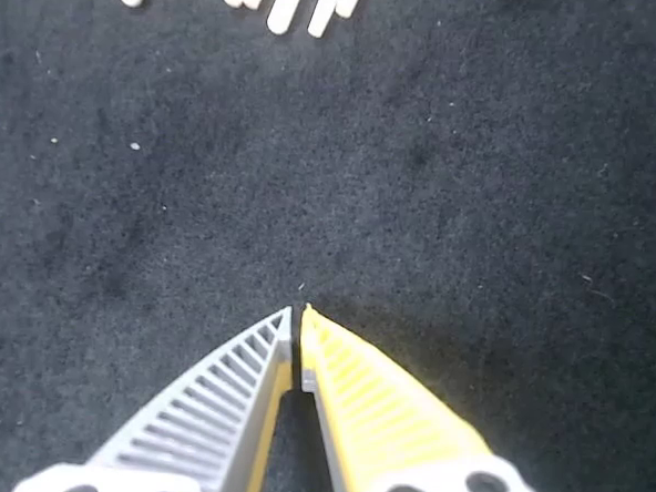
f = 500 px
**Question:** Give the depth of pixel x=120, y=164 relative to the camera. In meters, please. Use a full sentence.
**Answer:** In this image, the depth of pixel x=120, y=164 is roughly 0.142 m.

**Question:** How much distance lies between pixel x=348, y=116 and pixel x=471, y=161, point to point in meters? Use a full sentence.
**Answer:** In the real scene, pixel x=348, y=116 and pixel x=471, y=161 are separated by 0.035 m, point to point.

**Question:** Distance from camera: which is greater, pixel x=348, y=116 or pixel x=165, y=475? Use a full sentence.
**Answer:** Of the two, pixel x=348, y=116 and pixel x=165, y=475, the farther is pixel x=348, y=116.

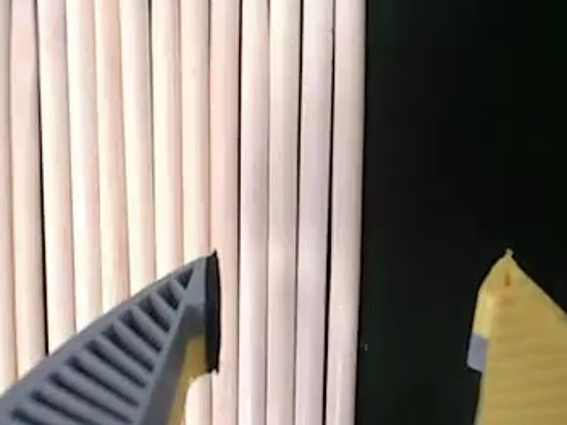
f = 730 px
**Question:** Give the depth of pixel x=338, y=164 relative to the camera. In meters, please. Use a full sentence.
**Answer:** In this image, the depth of pixel x=338, y=164 is roughly 0.137 m.

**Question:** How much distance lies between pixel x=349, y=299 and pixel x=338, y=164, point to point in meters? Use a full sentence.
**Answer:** In the real scene, pixel x=349, y=299 and pixel x=338, y=164 are separated by 0.026 m, point to point.

